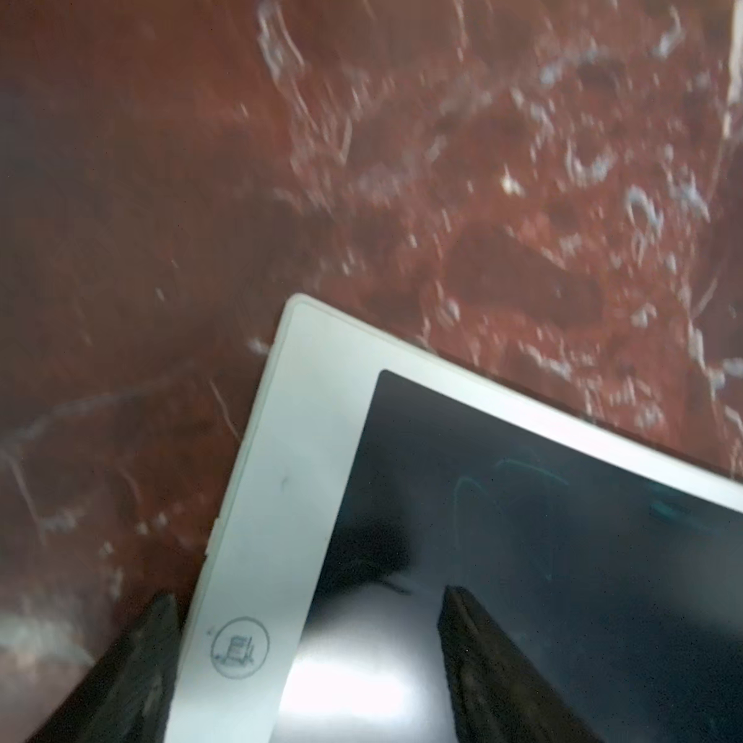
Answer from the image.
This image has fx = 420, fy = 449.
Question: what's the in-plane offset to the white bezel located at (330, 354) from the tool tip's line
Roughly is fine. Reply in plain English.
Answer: 0in right and 2in up, roughly.

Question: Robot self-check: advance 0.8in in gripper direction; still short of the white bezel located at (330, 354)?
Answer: Yes.

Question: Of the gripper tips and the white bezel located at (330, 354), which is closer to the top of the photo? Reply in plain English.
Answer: The white bezel located at (330, 354) is nearer the top of the photo than the gripper tips.

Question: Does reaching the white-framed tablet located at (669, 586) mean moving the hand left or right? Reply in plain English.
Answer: Right.

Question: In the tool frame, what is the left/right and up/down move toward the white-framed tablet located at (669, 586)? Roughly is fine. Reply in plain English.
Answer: Move 4in right and 1in down.

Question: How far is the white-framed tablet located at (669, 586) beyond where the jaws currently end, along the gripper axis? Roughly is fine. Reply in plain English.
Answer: I'd say 1in.

